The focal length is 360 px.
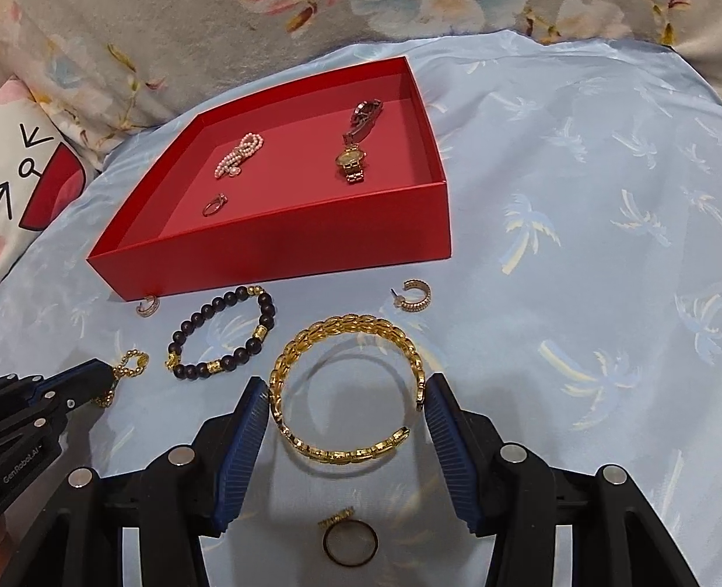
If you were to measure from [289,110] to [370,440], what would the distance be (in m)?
0.343

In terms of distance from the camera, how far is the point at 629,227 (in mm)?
174

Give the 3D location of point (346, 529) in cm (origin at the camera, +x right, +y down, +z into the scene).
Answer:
(-0.5, 8.8, 11.4)

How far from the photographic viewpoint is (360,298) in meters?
0.187

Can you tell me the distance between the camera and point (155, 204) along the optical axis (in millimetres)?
278

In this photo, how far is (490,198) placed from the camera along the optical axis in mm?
208

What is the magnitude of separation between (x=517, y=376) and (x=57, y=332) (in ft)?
1.146

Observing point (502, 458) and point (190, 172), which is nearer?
point (502, 458)

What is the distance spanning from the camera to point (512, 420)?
12.8 centimetres

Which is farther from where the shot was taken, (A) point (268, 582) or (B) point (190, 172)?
(B) point (190, 172)

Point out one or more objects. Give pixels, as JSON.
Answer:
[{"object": "ring", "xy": [350, 540]}, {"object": "wide gold link bangle", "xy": [345, 327]}]

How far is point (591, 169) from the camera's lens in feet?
0.675

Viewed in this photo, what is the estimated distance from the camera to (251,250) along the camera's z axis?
0.190m

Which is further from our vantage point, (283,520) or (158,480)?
(283,520)

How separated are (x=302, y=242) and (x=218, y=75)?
0.434m

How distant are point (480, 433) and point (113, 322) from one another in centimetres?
25.7

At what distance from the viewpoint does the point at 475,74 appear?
0.998 ft

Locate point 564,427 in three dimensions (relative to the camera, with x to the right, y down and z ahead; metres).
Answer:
(0.081, 0.053, 0.120)
